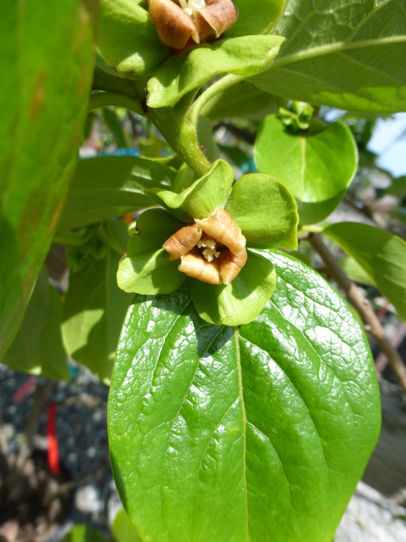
<question>What is the depth value of the japanese persimmon flower at pixel x=212, y=243, in cm?</question>
<answer>14.2 centimetres.</answer>
<question>What is the depth value of the glossy green leaf at pixel x=95, y=313, in cm?</question>
<answer>23.1 centimetres.</answer>
<question>What is the depth value of the green sepal at pixel x=210, y=66, in cm?</question>
<answer>12.3 centimetres.</answer>
<question>What is the depth value of the spot at x=316, y=324, in cm?</question>
<answer>15.6 centimetres.</answer>
<question>What is the depth value of the spot at x=280, y=455, in cm?</question>
<answer>14.8 centimetres.</answer>
